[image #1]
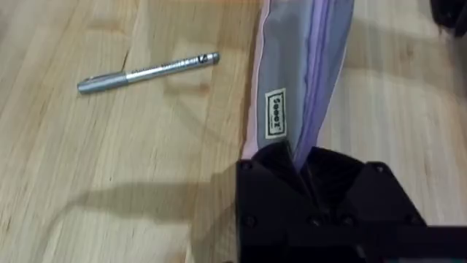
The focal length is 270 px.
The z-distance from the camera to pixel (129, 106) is 0.263 metres.
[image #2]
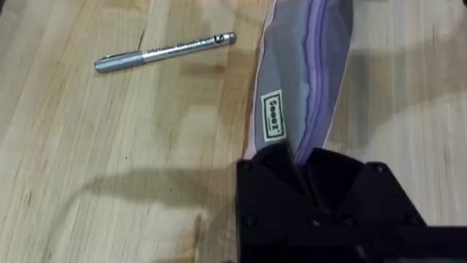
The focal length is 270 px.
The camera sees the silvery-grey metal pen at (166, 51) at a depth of 0.269 metres.
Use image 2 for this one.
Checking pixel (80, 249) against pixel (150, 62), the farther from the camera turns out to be pixel (150, 62).
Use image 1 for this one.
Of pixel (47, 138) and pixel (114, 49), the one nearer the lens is pixel (47, 138).
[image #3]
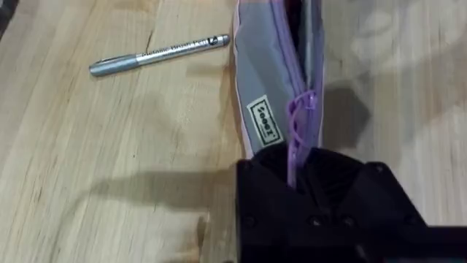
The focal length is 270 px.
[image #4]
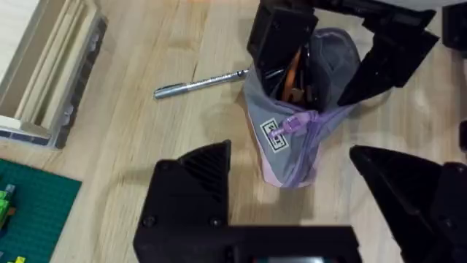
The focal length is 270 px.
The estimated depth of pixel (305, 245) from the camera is 0.103 metres.
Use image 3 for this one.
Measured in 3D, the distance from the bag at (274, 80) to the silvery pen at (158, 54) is 0.140 metres.
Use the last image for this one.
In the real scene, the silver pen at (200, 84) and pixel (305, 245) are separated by 0.301 metres, point to point.
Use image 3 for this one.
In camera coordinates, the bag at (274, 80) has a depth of 0.187 metres.
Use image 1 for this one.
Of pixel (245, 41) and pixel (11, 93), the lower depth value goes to pixel (11, 93).
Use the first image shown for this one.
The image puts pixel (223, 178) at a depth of 0.256 metres.
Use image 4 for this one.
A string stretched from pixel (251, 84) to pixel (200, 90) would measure 0.085 metres.
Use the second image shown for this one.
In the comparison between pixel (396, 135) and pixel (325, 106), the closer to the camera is pixel (325, 106).
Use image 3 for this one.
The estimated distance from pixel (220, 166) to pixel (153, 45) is 0.146 metres.
